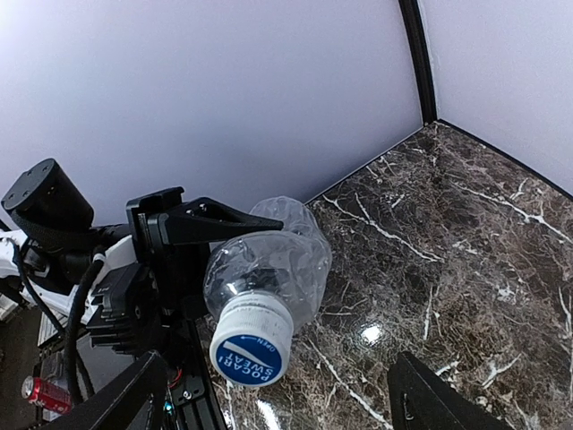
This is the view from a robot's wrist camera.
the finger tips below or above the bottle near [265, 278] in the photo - below
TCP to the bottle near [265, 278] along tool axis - 5.3 centimeters
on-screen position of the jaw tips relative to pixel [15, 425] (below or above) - above
